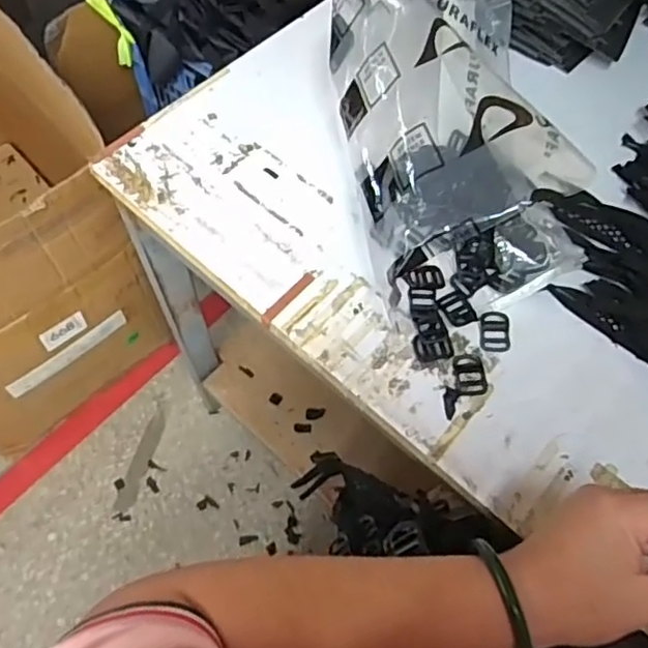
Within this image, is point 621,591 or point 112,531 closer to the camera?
point 621,591

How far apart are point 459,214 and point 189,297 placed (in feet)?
1.492

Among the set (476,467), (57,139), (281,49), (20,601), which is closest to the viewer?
(476,467)

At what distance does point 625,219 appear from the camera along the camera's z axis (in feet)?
2.028

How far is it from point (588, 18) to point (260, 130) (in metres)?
0.389

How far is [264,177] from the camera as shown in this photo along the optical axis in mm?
656

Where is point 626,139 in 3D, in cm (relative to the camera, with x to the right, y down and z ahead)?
(34.4, -21.0, 68.5)

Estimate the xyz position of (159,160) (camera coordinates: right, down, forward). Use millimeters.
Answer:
(-174, -175, 659)

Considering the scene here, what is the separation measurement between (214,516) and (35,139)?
930 millimetres

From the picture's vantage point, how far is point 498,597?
367mm

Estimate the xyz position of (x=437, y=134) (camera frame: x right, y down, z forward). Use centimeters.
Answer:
(12.4, -20.9, 66.5)

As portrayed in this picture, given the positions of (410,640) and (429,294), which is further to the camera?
(429,294)

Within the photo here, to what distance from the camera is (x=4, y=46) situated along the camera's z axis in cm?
125.1

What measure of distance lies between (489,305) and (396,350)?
100 millimetres

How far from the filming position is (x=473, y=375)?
22.27 inches

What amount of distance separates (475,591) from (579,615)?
53 mm

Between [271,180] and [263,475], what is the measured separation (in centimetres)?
74.6

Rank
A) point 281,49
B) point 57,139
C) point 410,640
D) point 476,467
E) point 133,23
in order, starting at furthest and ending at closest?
point 57,139 > point 133,23 > point 281,49 > point 476,467 > point 410,640

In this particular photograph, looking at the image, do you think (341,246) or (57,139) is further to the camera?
(57,139)

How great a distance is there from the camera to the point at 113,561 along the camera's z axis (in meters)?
1.202

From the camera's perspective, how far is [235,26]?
0.852 meters

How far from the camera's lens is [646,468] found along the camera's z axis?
538mm

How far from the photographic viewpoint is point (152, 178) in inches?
25.54
